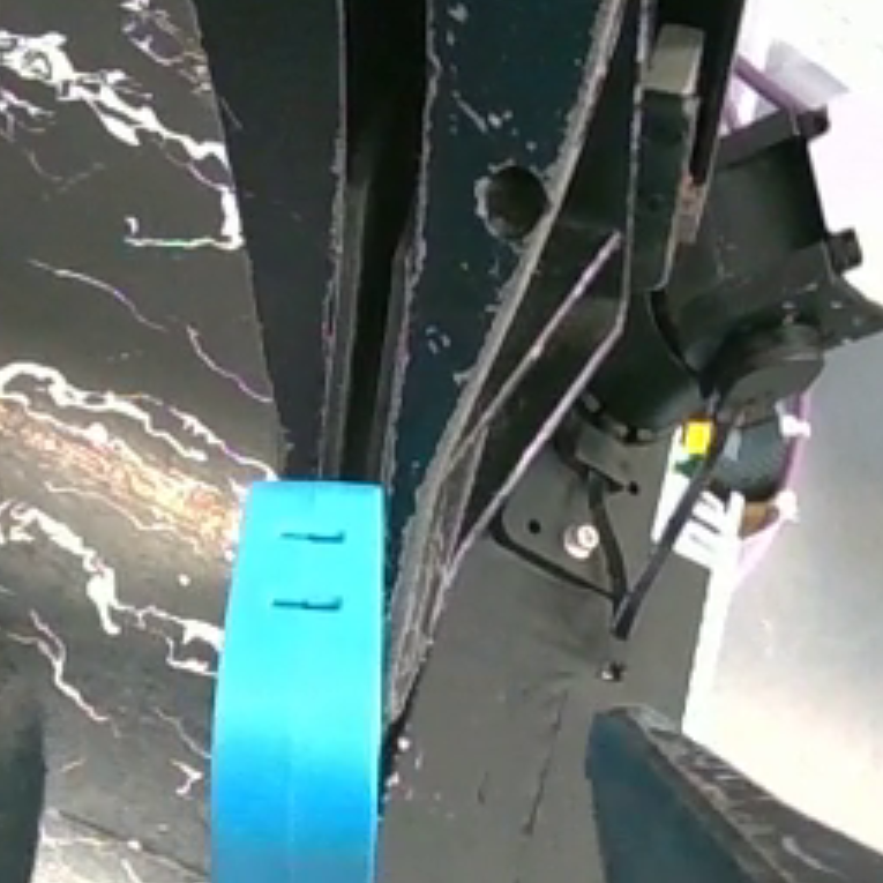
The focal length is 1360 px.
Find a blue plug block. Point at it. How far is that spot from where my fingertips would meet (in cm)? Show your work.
Where the fingertips would meet: pixel (323, 724), depth ≈ 14.9 cm
Blue plug block: pixel (302, 649), depth ≈ 13.8 cm
Forward = object depth − fingertip depth = 13.8 − 14.9 = -1.1 cm
Right of the fingertips ≈ -0.2 cm
Down from the fingertips ≈ -0.9 cm
Distance = √(forward² + right² + down²) = √((-1.1)² + (-0.2)² + (-0.9)²) = 1.4 cm
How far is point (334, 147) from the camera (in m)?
0.163
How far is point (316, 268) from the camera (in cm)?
17.3
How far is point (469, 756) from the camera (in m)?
0.506
